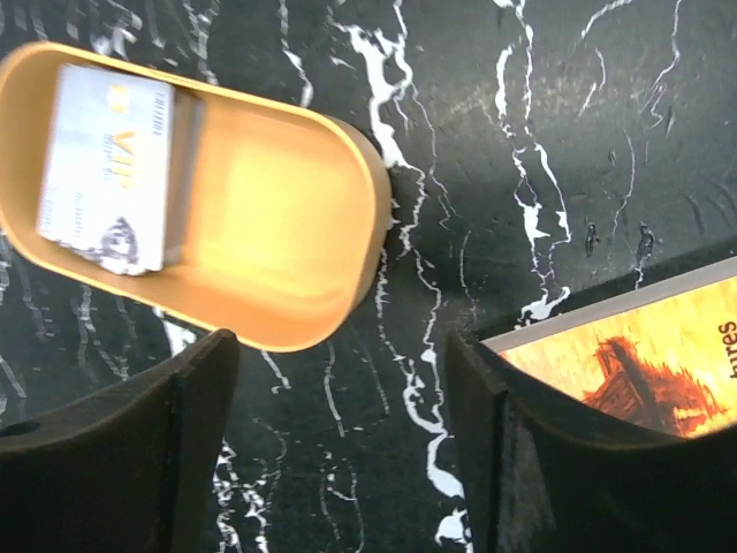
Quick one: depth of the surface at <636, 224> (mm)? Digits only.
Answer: 207
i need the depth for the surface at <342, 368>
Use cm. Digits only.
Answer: 25.8
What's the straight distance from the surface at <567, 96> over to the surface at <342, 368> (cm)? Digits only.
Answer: 16.2
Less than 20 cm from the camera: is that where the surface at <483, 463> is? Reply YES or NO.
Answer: YES
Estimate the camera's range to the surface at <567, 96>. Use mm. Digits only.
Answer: 203
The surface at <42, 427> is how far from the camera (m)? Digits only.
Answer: 0.075
